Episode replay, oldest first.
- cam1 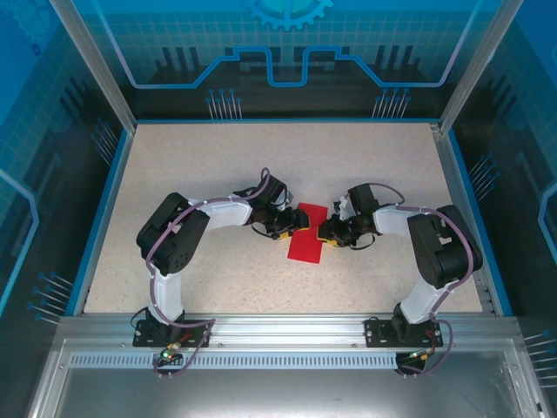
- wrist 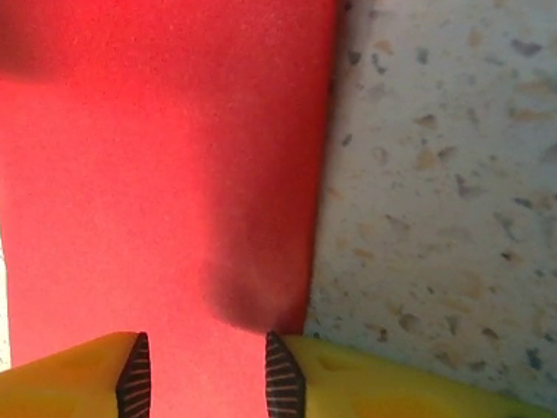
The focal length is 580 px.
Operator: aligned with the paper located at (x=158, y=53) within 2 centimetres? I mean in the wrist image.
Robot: no
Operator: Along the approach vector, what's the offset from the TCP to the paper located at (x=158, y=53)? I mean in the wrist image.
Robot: The remaining forward travel before the fingers are even with the paper located at (x=158, y=53) is 1.6 centimetres.
